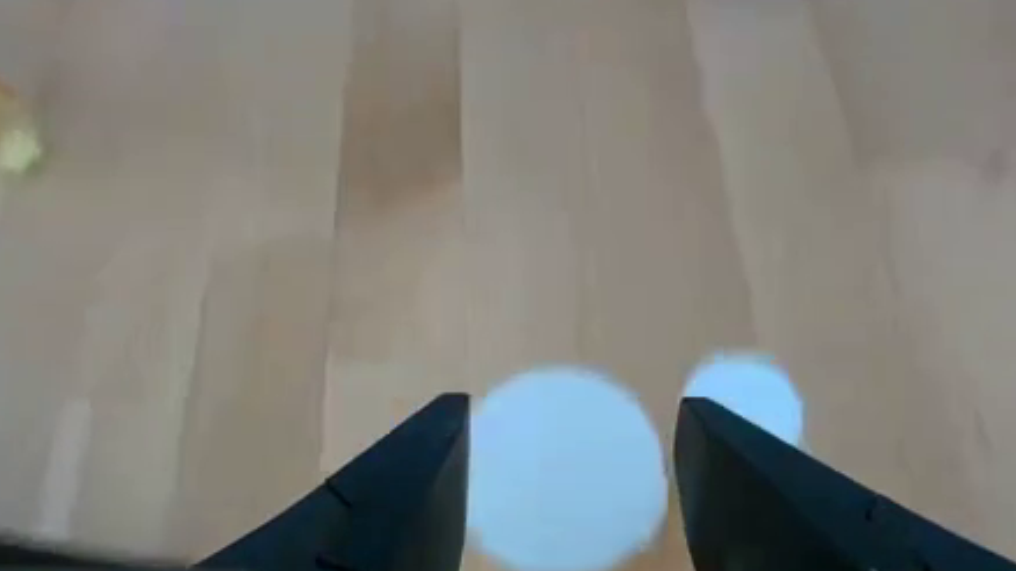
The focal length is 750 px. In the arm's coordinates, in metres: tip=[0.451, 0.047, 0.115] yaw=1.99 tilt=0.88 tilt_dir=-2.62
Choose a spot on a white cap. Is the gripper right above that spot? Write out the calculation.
White cap: pixel (567, 486)
Going straight down, the gripper lands at: (589, 517)
Gap right in the picture ≈ -0.005 m
Gap up in the picture ≈ 0.007 m
Picture right, in the arm's axes = (cos(yaw), sin(yaw)) = (cos(1.99), sin(1.99)) = (-0.407, 0.913)
Picture up, in the arm's axes = (-sin(yaw), cos(yaw)) = (-0.913, -0.407)
Move = gap right · picture right + gap up · picture up = -0.005 · (-0.407, 0.913) + 0.007 · (-0.913, -0.407) = (-0.004, -0.007) m
Goal = tip + move = (0.451, 0.047) + (-0.004, -0.007) = (0.447, 0.040) m
Distance to move = √((-0.004)² + (-0.007)²) = 0.008 m
Lined up (within 0.02 m)? 0.008 < 0.02, so yes
